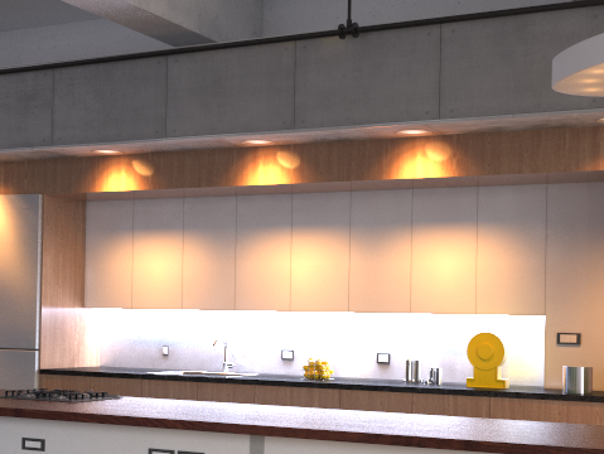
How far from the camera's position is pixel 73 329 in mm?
9190

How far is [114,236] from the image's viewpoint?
9244mm

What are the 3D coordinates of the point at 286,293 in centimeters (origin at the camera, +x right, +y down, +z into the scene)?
(-12, 51, 848)

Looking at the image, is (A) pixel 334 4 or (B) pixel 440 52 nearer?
(B) pixel 440 52

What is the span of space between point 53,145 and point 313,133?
2084 mm

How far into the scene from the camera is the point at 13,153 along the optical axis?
8.61m

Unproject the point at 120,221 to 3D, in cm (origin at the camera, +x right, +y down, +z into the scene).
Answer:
(-150, -4, 922)

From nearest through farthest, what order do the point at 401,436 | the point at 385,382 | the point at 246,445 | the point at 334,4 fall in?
the point at 401,436 < the point at 246,445 < the point at 385,382 < the point at 334,4

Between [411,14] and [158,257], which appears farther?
[158,257]

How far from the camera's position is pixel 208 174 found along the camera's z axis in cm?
824

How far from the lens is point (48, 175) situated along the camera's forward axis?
891cm

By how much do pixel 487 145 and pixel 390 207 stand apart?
1087mm

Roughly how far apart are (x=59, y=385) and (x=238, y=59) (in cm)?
299

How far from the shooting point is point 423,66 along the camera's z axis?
7.03m

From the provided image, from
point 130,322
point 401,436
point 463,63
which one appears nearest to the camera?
point 401,436

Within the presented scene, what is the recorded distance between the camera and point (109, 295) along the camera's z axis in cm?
922

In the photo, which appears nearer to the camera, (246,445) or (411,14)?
(246,445)

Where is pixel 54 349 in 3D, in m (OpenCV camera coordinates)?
(-2.00, 1.00, 8.97)

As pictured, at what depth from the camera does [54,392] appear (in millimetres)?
6815

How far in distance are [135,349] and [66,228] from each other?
117 cm

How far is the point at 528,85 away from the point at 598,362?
1.97 meters

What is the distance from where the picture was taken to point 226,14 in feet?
27.2

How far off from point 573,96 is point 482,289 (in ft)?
5.67
